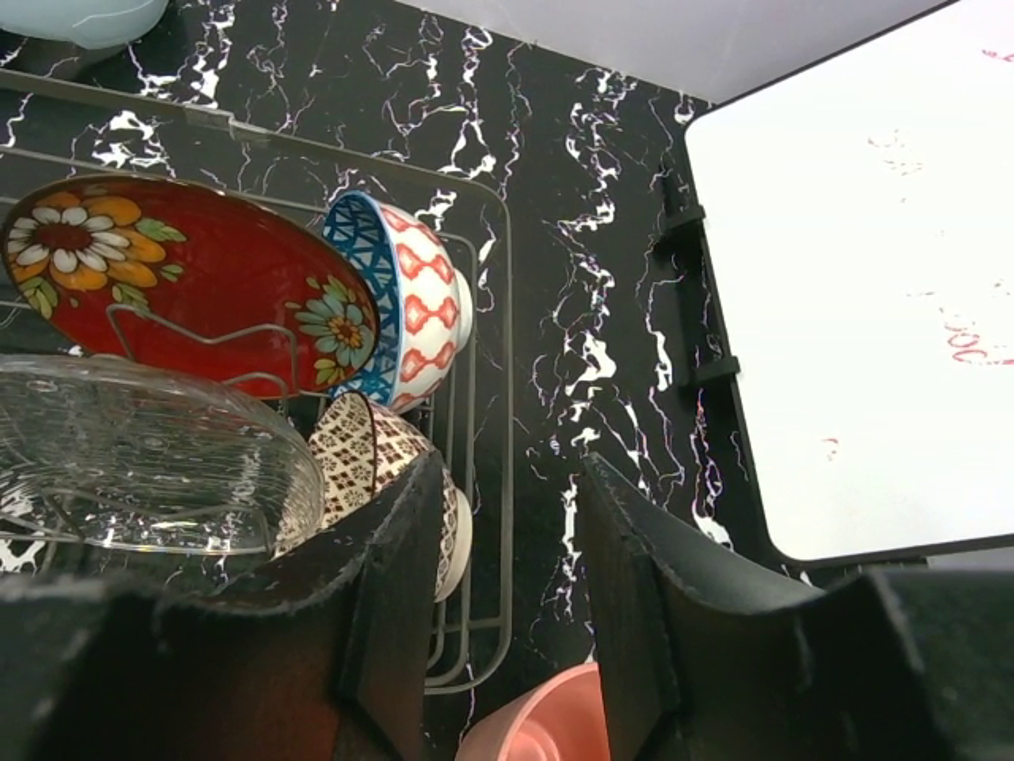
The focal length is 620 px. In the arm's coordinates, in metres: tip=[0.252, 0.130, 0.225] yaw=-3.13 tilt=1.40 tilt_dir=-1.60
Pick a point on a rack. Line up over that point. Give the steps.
Rack: at (460, 627)
Spot straight below the gripper: (412, 621)
Error right in the image ~ 0.026 m
Error up in the image ~ -0.001 m
Image right, in the arm's axes = (cos(yaw), sin(yaw)) = (cos(-3.13), sin(-3.13)) = (-1.000, -0.012)
Image up, in the arm's axes = (-sin(yaw), cos(yaw)) = (0.012, -1.000)
Move = error right * image right + error up * image up = 0.026 * (-1.000, -0.012) + (-0.001) * (0.012, -1.000) = (-0.026, 0.001) m
New position = tip + move = (0.252, 0.130) + (-0.026, 0.001) = (0.226, 0.131) m
Length of the move = sqrt((-0.026)**2 + 0.001**2) = 0.026 m
Lined up before the move (within 0.02 m)? 0.026 >= 0.02, so no
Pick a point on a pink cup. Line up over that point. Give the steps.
Pink cup: at (555, 722)
Spot straight below the gripper: (412, 621)
Error right in the image ~ 0.050 m
Error up in the image ~ -0.050 m
Image right, in the arm's axes = (cos(yaw), sin(yaw)) = (cos(-3.13), sin(-3.13)) = (-1.000, -0.012)
Image up, in the arm's axes = (-sin(yaw), cos(yaw)) = (0.012, -1.000)
Move = error right * image right + error up * image up = 0.050 * (-1.000, -0.012) + (-0.050) * (0.012, -1.000) = (-0.051, 0.049) m
New position = tip + move = (0.252, 0.130) + (-0.051, 0.049) = (0.201, 0.179) m
Length of the move = sqrt((-0.051)**2 + 0.049**2) = 0.071 m
Lined up before the move (within 0.02 m)? 0.071 >= 0.02, so no
